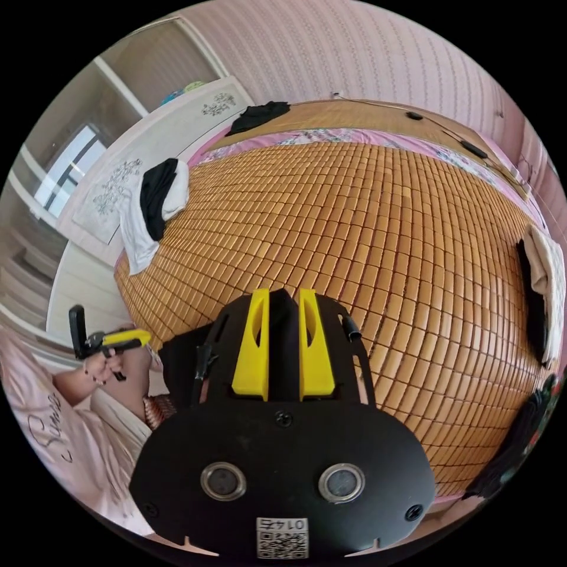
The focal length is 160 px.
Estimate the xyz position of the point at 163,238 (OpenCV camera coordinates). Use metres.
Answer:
(-0.441, -0.180, 0.496)

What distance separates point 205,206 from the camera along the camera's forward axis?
1.543 feet

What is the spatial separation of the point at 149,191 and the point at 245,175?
357mm

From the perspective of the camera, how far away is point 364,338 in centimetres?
20.9

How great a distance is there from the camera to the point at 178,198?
0.481 meters

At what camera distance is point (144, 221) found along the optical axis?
40.7 cm

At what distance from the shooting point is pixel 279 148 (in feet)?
1.630

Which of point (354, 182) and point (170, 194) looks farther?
point (170, 194)

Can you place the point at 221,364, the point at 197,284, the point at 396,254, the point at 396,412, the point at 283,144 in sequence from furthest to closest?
1. the point at 283,144
2. the point at 197,284
3. the point at 396,254
4. the point at 396,412
5. the point at 221,364

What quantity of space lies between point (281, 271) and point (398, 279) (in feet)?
0.648

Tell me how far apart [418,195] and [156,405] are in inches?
32.30

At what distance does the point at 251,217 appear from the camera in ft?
1.231

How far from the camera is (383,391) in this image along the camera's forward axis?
174 millimetres

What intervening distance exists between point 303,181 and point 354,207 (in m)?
0.164

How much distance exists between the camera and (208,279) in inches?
13.36

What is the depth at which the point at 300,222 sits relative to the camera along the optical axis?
0.323 meters

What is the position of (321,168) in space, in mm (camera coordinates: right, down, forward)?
(99, -321, 370)

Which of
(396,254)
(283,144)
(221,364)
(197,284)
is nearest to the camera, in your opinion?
(221,364)

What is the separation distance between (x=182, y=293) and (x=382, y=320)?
0.410 meters

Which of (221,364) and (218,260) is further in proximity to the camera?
(218,260)

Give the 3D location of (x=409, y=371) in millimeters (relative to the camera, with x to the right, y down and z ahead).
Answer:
(171, 114, 169)

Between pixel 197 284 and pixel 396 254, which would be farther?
pixel 197 284

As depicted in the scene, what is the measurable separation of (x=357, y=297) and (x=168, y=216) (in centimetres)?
64.4
